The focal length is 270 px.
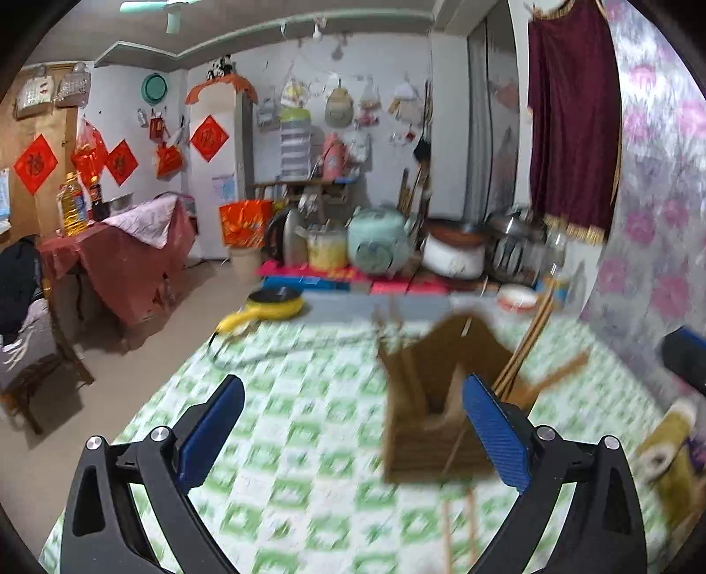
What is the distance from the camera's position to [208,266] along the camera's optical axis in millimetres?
2363

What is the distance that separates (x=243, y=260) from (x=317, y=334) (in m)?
1.512

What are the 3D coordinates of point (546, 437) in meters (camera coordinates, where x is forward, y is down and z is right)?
(0.060, 0.042, 0.059)

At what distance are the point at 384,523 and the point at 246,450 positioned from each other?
0.635 ft

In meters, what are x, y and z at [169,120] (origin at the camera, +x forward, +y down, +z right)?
(1.855, -1.874, -1.917)

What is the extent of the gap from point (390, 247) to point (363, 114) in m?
1.806

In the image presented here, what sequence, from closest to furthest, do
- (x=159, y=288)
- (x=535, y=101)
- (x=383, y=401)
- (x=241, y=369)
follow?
(x=383, y=401)
(x=241, y=369)
(x=535, y=101)
(x=159, y=288)

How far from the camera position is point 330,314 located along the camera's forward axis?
703 mm

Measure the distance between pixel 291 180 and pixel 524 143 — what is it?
1.618m

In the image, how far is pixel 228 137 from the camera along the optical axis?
180.6 cm

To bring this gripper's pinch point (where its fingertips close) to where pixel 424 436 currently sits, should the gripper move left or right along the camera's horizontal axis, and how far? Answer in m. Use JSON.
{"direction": "right", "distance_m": 0.066}

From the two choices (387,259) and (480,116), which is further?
(480,116)

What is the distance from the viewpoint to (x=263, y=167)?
2.231 m

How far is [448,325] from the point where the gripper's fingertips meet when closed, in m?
0.147

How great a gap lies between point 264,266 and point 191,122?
6.452 feet

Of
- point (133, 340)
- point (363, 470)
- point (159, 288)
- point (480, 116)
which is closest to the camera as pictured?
point (363, 470)

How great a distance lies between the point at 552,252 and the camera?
64.2 cm

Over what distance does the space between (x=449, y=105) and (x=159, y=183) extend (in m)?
2.825

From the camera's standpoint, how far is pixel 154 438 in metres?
0.058

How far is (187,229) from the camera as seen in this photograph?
5.209 feet

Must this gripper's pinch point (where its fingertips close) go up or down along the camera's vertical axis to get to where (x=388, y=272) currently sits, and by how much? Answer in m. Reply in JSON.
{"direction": "up", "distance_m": 0.128}

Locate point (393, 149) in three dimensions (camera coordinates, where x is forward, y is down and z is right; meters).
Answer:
(2.071, -1.311, 0.343)

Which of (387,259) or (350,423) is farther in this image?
(387,259)

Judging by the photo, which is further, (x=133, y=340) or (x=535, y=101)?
(x=133, y=340)

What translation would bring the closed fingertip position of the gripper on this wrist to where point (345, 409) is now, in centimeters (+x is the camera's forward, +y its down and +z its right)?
(24.8, 12.5, -1.2)

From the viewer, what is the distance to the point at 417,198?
2.190 m

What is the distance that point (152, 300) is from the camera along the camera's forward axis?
137.0cm
